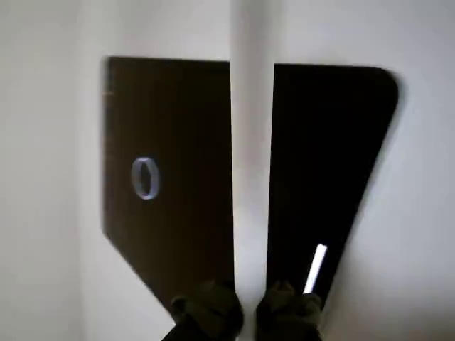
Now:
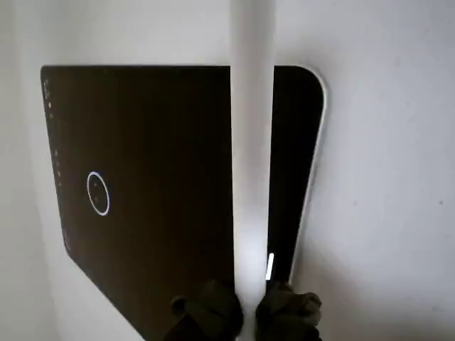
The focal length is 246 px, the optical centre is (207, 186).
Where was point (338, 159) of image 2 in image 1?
[402, 157]
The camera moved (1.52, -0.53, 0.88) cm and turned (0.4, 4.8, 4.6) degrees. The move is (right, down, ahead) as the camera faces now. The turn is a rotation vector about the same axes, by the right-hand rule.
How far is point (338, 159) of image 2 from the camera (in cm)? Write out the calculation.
Match in image 1: (402, 157)
Lens distortion: small
With the camera's turn undone = (402, 157) rotated by (-0.4, -4.8, -4.6) degrees = (368, 147)
Disparity in x = 368 − 338 = 30 px
Pixels from centre = 368 − 207 = 161 px
Depth = (focal length × move right − pixels from centre × move ahead) ÷ disparity = (246 × 1.52 − 161 × 0.88) ÷ 30 = (373.92 − 141.68) ÷ 30 = 232.24 ÷ 30 = 7.7 cm
